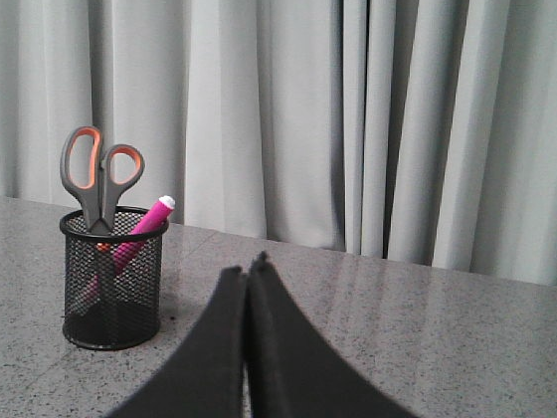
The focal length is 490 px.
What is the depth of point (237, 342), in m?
0.080
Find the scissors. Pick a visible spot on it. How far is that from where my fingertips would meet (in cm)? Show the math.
Where the fingertips would meet: at (252, 301), depth ~ 11.7 cm
Scissors: at (98, 196), depth ~ 44.7 cm
Forward = object depth - fingertip depth = 44.7 - 11.7 = 33.0 cm
Right of the fingertips ~ -13.9 cm
Down from the fingertips ~ -0.7 cm
Distance = sqrt(forward**2 + right**2 + down**2) = sqrt(33.0**2 + (-13.9)**2 + (-0.7)**2) = 35.8 cm
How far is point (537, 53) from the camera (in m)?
0.609
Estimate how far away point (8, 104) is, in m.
0.823
